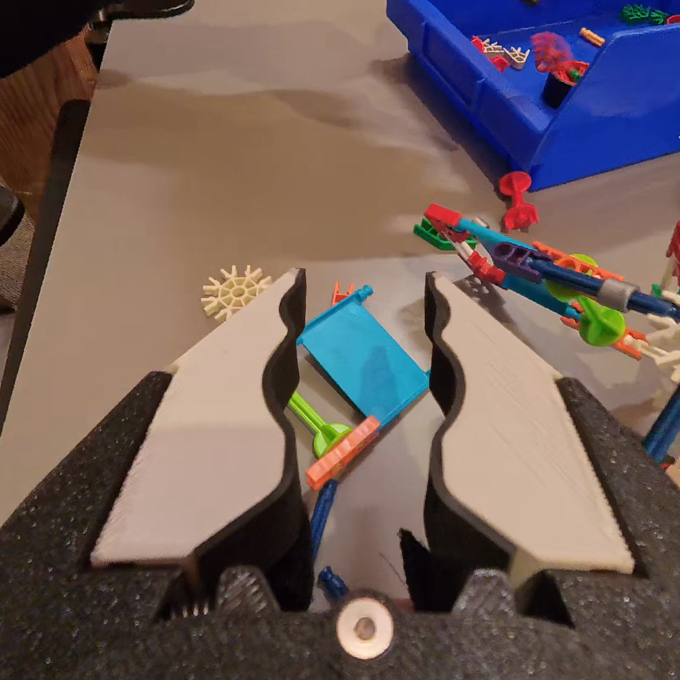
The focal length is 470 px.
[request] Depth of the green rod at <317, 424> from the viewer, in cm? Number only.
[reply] 20.5
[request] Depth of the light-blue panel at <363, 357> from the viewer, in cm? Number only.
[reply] 22.4
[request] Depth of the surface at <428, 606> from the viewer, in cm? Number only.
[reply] 17.8
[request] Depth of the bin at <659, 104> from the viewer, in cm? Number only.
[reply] 26.0
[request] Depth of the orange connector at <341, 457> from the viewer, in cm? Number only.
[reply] 19.3
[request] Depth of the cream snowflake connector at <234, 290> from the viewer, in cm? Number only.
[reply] 25.0
